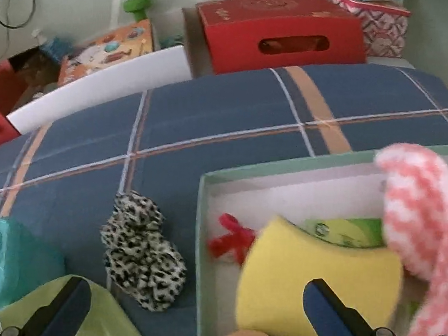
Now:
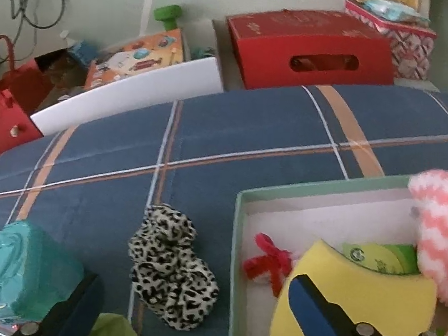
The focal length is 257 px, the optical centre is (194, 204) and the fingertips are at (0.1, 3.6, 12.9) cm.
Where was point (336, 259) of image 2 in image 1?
[297, 235]
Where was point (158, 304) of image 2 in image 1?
[131, 287]
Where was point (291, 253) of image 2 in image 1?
[255, 231]
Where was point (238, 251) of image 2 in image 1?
[202, 232]
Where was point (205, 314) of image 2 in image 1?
[175, 294]
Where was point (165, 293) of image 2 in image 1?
[136, 275]
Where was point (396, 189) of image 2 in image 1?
[363, 164]
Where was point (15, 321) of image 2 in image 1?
[0, 314]
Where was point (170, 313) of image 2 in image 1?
[142, 294]
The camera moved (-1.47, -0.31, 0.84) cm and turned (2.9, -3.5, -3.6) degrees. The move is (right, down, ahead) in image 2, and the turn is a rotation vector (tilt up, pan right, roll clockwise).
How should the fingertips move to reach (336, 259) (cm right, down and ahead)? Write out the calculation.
In image 1: (297, 235)
Lens distortion: too large to triangulate
Estimated depth ≈ 11.7 cm
Right of the camera ≈ 7.4 cm
Down from the camera ≈ 2.9 cm
Offset = (right, down, depth) − fingertips = (7.4, 2.9, 11.7) − (0.1, 3.6, 12.9) = (7.3, -0.7, -1.2) cm
If I closed now, would that point be between the fingertips? no
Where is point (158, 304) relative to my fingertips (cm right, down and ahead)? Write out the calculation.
In image 1: (131, 287)
Lens distortion: too large to triangulate
Estimated depth ≈ 18.0 cm
Right of the camera ≈ -2.7 cm
Down from the camera ≈ 7.5 cm
Offset = (right, down, depth) − fingertips = (-2.7, 7.5, 18.0) − (0.1, 3.6, 12.9) = (-2.8, 3.9, 5.1) cm
If I closed now, would that point be between the fingertips? no
